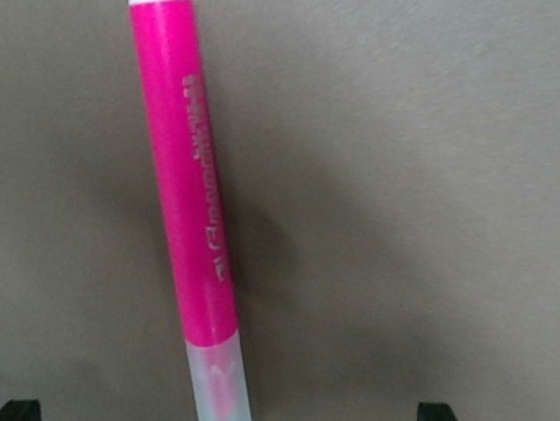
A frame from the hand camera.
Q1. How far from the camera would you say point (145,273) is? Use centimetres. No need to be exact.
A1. 19 centimetres.

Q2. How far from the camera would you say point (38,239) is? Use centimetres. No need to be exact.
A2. 18 centimetres.

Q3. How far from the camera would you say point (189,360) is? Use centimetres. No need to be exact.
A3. 18 centimetres.

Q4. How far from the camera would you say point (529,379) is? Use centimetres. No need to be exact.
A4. 19 centimetres.

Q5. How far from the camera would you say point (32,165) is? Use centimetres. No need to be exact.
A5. 18 centimetres.

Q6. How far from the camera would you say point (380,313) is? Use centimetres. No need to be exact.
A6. 19 centimetres.

